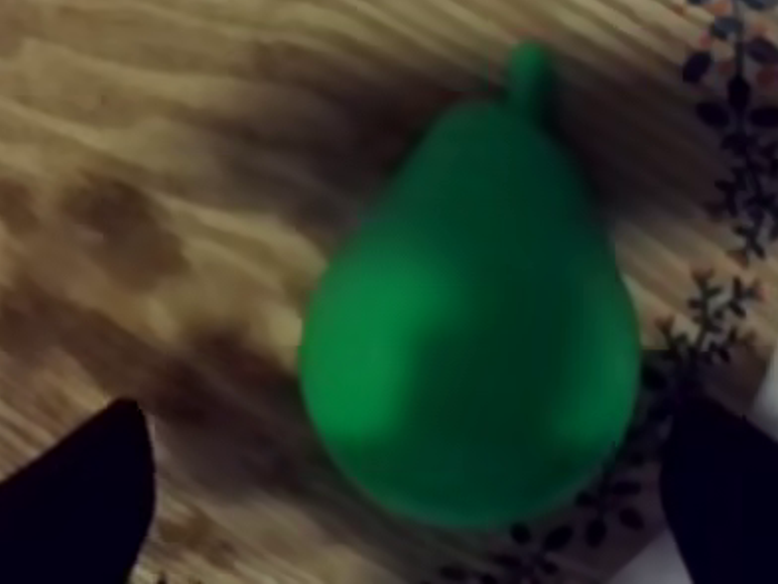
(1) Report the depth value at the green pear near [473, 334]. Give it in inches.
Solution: In camera coordinates, the green pear near [473, 334] has a depth of 5.1 in.
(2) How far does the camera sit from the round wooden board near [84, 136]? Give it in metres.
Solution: The distance between the lens and the round wooden board near [84, 136] is 0.202 m.
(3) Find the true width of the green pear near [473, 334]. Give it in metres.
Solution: From the image, the width of the green pear near [473, 334] is estimated at 0.064 m.
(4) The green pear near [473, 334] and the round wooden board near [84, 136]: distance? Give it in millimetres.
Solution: The segment joining the green pear near [473, 334] and the round wooden board near [84, 136] has a length of 130 mm.
